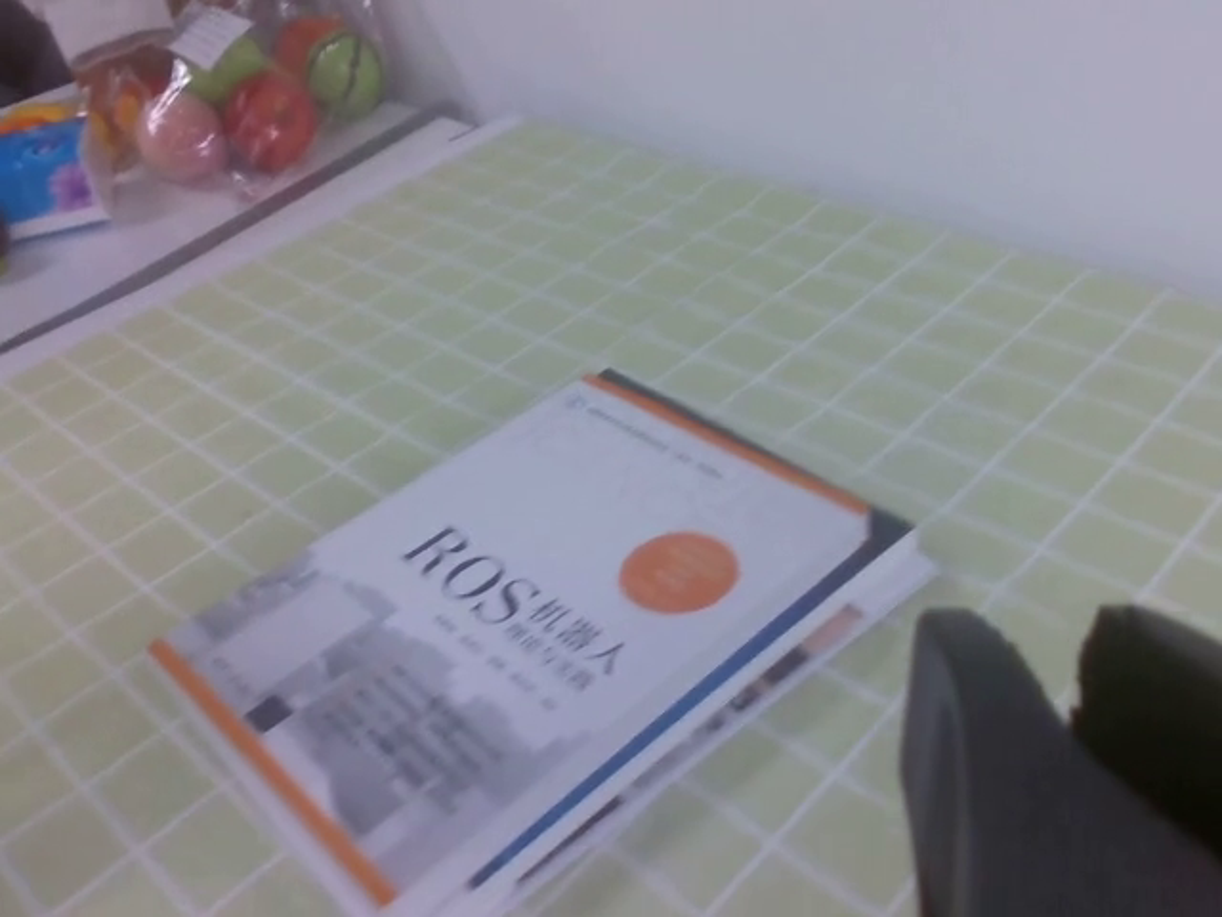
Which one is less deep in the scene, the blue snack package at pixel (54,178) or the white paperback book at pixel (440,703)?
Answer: The white paperback book.
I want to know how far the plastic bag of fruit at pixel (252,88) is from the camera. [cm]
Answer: Around 103.8 cm.
